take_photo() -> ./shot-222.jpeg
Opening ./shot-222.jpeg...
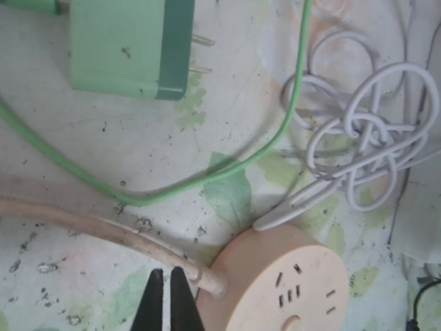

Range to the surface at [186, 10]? 8.6 centimetres from the camera.
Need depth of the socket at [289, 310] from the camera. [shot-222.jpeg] It's roughly 15.7 centimetres from the lens.
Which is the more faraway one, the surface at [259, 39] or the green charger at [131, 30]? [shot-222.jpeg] Farther: the surface at [259, 39]
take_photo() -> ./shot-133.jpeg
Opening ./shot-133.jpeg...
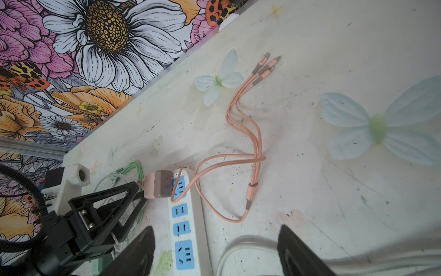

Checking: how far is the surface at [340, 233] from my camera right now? Depth: 16.6 centimetres.
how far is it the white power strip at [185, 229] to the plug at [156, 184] 7.9 centimetres or so.
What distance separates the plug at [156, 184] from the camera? Around 24.7 centimetres.
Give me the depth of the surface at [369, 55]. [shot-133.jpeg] I'd estimate 18.8 centimetres.
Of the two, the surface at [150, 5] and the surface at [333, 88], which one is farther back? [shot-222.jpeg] The farther one is the surface at [333, 88].
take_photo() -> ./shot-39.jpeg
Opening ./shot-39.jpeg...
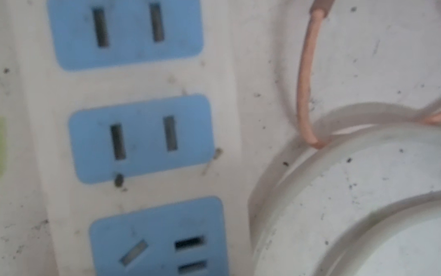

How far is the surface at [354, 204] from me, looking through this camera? Close to 12.5 centimetres.
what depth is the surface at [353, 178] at It's about 12.4 centimetres away.
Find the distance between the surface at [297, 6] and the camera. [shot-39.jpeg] Roughly 11.1 centimetres from the viewpoint.
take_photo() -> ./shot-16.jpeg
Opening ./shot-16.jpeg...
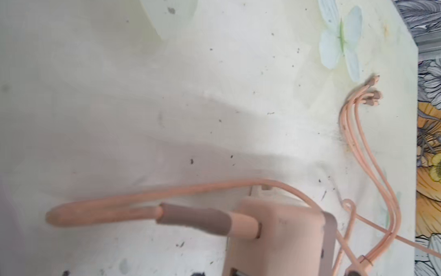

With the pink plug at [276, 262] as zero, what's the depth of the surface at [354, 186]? About 16.8 centimetres further away.
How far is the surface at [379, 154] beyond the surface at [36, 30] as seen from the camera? by 21.5 centimetres
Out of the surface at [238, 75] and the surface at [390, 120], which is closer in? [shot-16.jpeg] The surface at [238, 75] is in front.
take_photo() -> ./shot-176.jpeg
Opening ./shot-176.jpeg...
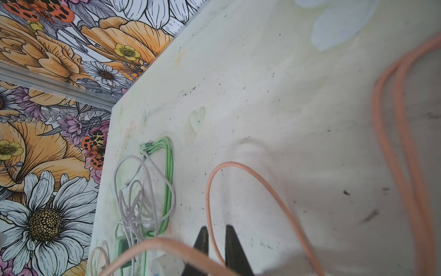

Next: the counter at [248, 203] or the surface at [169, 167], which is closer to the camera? The counter at [248, 203] sits closer.
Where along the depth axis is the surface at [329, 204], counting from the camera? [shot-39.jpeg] Somewhere near 12.0 centimetres.
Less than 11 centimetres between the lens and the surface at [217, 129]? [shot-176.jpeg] No
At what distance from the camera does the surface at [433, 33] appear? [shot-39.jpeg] 13.4 centimetres, roughly.
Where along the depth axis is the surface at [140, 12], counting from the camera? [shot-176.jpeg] It's about 30.5 centimetres away.
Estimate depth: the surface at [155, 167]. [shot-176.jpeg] About 24.2 centimetres.
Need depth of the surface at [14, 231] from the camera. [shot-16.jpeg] Its depth is about 10.1 centimetres.
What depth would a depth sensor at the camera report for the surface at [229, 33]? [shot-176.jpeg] Around 19.0 centimetres.
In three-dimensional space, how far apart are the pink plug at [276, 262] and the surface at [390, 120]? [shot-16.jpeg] Around 33.7 centimetres.
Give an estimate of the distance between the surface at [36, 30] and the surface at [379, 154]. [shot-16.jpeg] About 34.3 centimetres apart.
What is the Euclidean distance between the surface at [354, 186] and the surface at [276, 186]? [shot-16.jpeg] Just about 13.6 centimetres.
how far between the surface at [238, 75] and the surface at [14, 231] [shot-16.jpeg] Around 11.4 centimetres, point to point.
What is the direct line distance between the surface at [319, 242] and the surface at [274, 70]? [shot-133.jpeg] Estimated: 23.0 centimetres.
